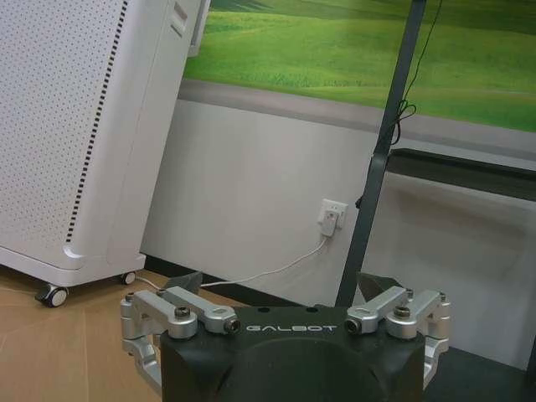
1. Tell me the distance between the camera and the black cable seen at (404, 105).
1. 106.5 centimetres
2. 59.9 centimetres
1
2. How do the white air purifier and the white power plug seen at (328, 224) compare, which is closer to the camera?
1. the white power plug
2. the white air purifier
2
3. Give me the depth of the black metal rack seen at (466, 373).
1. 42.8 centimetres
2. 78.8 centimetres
2
